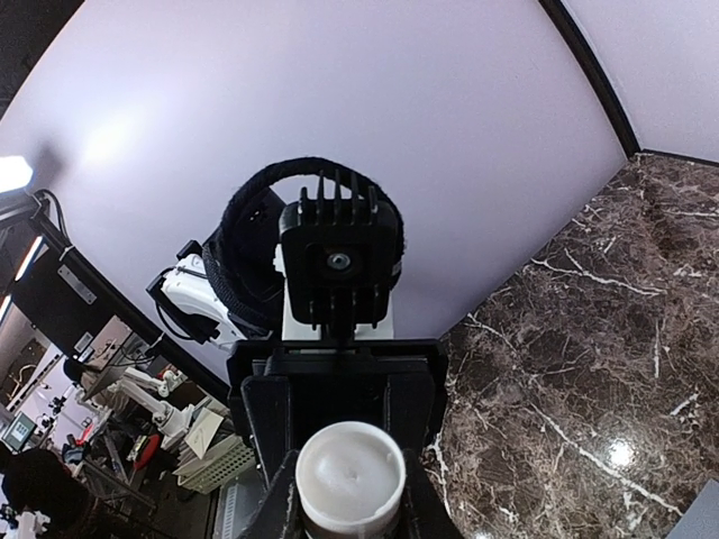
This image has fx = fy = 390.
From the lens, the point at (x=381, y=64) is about 576 millimetres away.
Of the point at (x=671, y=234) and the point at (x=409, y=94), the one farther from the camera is the point at (x=409, y=94).
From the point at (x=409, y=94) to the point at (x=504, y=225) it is 301 millimetres.
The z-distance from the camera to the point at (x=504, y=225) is 692 millimetres.
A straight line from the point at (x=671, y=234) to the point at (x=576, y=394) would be 299 millimetres long.
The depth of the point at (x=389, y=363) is 163 millimetres.
